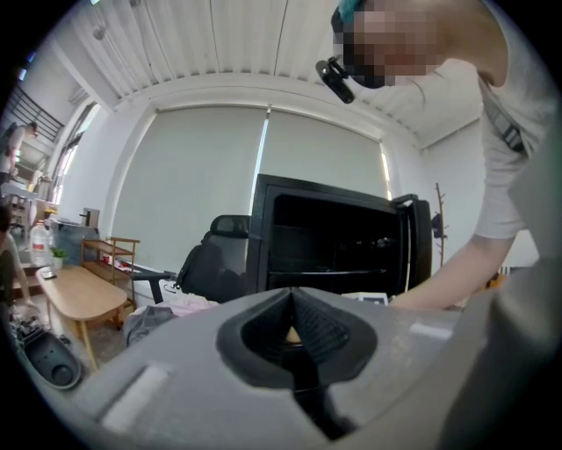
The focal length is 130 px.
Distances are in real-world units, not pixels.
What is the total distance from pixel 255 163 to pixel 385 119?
6.639 ft

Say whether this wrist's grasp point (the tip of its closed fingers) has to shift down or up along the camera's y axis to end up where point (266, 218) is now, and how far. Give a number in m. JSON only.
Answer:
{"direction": "up", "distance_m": 0.063}

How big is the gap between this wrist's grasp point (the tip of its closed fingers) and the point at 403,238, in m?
0.331

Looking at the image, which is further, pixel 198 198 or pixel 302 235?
pixel 198 198

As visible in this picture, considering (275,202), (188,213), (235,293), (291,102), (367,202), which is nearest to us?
(275,202)

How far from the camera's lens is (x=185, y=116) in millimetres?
1178

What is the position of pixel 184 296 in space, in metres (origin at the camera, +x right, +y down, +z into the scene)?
(-0.610, 0.441, 0.631)

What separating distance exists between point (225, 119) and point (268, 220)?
5.787 ft

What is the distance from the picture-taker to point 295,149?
135.2 cm

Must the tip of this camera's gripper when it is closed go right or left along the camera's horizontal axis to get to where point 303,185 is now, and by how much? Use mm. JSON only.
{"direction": "right", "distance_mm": 25}

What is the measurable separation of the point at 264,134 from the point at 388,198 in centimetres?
178.3

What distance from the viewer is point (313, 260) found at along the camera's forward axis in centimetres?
51.9

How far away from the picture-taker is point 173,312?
52.3 cm

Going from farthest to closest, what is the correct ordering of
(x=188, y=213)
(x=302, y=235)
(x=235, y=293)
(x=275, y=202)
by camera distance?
1. (x=188, y=213)
2. (x=235, y=293)
3. (x=302, y=235)
4. (x=275, y=202)

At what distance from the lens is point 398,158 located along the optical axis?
1.414 meters

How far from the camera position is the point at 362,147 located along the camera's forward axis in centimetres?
153.0

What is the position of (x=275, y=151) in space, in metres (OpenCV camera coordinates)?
(-0.108, -0.778, 1.314)

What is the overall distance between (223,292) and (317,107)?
2.189 meters

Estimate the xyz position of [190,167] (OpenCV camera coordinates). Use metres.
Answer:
(-1.013, -0.603, 1.169)

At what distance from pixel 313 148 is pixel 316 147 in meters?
0.050

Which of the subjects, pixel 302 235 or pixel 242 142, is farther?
pixel 242 142

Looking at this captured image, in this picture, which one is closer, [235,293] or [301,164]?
[235,293]

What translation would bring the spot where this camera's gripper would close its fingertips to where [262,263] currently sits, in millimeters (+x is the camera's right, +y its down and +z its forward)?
(-45, 10, 97)

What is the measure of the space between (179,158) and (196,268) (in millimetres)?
1196

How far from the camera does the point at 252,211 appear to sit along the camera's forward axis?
0.708 feet

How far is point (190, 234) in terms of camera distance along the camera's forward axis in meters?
1.132

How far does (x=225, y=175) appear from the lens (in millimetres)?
1227
